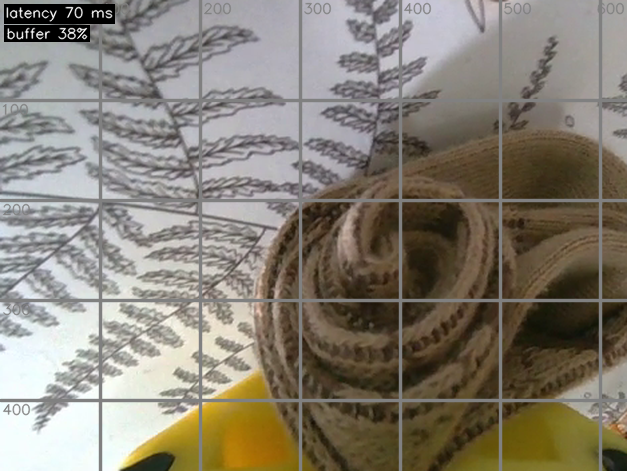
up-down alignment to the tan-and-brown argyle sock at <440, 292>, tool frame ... 3.0 cm up
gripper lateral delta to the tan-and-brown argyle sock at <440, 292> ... 0.7 cm right
